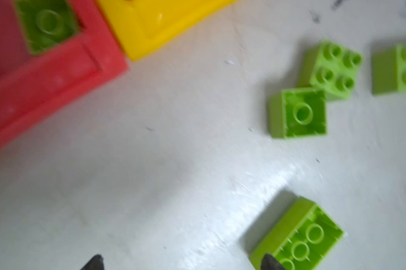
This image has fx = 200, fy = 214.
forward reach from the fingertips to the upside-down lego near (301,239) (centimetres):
4.2
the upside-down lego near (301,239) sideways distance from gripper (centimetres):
right by 9.0
